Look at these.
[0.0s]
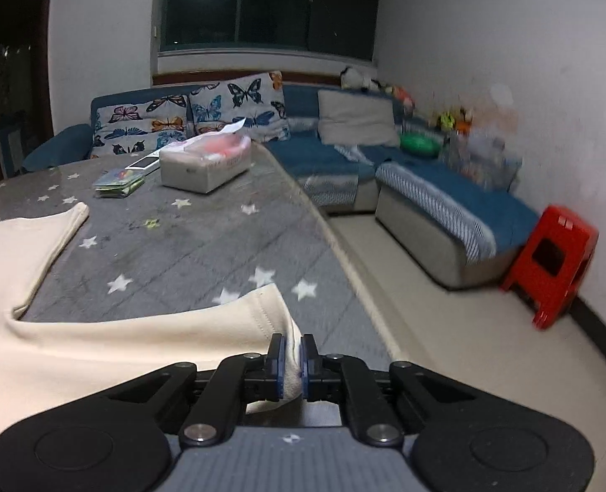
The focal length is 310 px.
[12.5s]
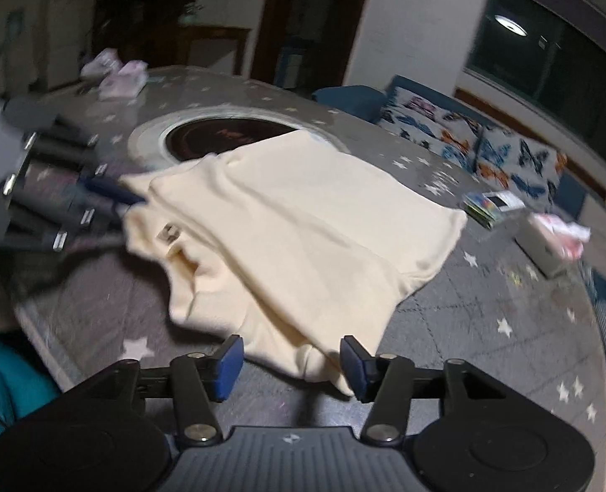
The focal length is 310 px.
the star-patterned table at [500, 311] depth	1 foot.
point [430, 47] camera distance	6 feet.
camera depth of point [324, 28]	11 feet.
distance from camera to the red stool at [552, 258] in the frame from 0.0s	4 feet.
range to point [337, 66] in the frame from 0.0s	8 feet.
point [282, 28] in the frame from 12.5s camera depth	8 feet.
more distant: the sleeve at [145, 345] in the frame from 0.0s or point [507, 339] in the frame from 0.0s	Point [507, 339] in the frame from 0.0s.
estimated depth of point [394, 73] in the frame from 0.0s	8 feet.
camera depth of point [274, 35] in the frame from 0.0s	8 feet.
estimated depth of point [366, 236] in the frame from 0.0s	5 feet.
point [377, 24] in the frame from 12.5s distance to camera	6 feet.
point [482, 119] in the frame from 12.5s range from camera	6 feet.
